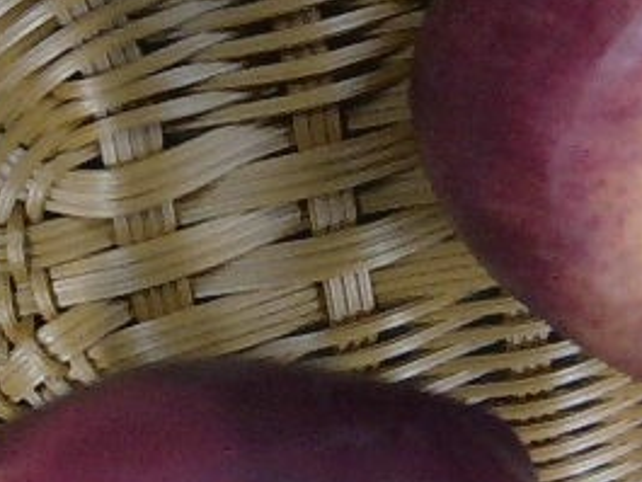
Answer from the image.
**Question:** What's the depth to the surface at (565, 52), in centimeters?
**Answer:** Roughly 14.0 centimeters from the viewpoint.

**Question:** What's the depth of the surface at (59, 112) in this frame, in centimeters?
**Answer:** It's roughly 18.4 centimeters from the lens.

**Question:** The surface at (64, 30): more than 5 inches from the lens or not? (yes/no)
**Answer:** Yes

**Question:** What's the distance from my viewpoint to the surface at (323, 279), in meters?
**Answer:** Roughly 0.203 meters.

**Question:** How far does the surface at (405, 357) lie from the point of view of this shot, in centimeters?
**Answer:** About 21.5 centimeters.

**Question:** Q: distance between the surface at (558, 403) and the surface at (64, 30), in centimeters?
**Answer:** Straight line: 11.7 centimeters.

